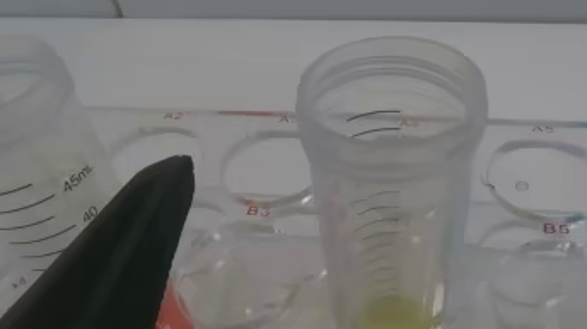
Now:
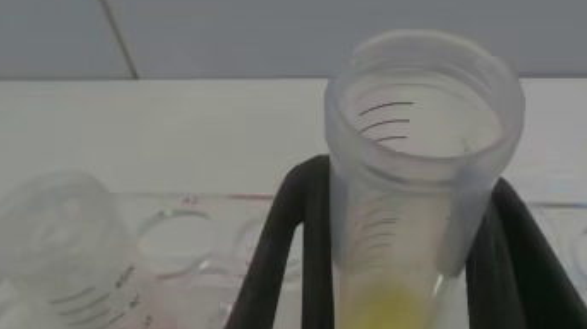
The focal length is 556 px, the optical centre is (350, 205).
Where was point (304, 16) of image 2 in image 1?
out of view
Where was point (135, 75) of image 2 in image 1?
[120, 14]
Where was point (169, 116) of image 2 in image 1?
[153, 58]
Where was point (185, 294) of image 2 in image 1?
hidden
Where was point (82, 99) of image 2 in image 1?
[57, 39]
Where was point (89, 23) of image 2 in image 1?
out of view
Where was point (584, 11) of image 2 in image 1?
out of view
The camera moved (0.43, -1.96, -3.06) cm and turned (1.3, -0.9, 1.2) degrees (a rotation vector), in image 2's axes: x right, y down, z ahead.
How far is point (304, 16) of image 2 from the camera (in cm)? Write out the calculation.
Match in image 1: out of view, so can't triangulate
Depth ≈ 34.4 cm
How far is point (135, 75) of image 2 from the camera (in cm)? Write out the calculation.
Match in image 1: (120, 14)
Lens distortion: small
Corrected for the turn = (120, 14) rotated by (-1.3, 0.9, -1.2) degrees = (128, 34)
Parallax in y = 34 - 75 = -41 px
Pixels from centre = 34 - 205 = -171 px
Depth = (focal length × move down - pixels from centre × move ahead) / parallax = (556 × (-1.96) - (-171) × (-3.06)) / (-41) = (-1089.76 - 523.26) / (-41) = -1613.02 / (-41) = 39.3 cm
